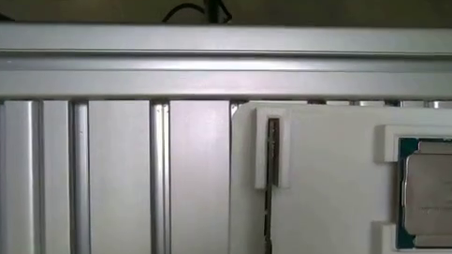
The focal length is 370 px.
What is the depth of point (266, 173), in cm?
15.8
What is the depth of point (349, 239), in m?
0.181
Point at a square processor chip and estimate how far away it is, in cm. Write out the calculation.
Location: (444, 213)
Endpoints: (443, 248), (446, 139)
Size in the image = √((446 - 443)² + (248 - 139)²) = 109 px
True size ≈ 5.1 cm
Depth = focal length × true size / size in the image = 370 × 5.1 / 109 = 17.3 cm
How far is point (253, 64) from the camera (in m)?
0.188
